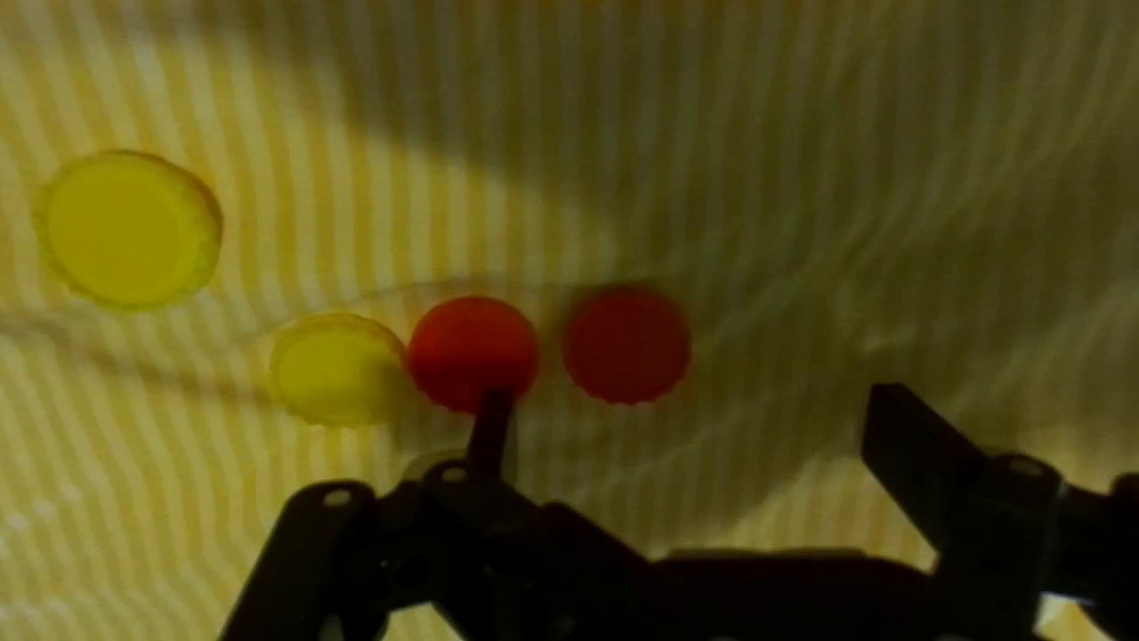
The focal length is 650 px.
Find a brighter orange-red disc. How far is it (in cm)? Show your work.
Location: (472, 348)
Edge pixels: (412, 376), (533, 329)
Size in the image = √((533 − 412)² + (376 − 329)²) = 130 px
Physical size ≈ 3.1 cm
Depth = focal length × physical size ÷ size in the image = 650 × 3.1 ÷ 130 = 15.5 cm
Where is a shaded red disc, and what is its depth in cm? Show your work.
Location: (628, 345)
Edge pixels: (561, 344), (690, 344)
Size in the image = 690 − 561 = 129 px
Physical size ≈ 3.0 cm
Depth = focal length × physical size ÷ size in the image = 650 × 3.0 ÷ 129 = 15.1 cm
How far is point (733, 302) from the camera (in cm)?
15.4
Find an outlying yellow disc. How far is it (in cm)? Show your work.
Location: (130, 230)
Edge pixels: (129, 150), (129, 309)
Size in the image = 309 − 150 = 159 px
Physical size ≈ 3.3 cm
Depth = focal length × physical size ÷ size in the image = 650 × 3.3 ÷ 159 = 13.5 cm
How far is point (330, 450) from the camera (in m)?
0.168
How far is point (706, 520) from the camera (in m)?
0.176
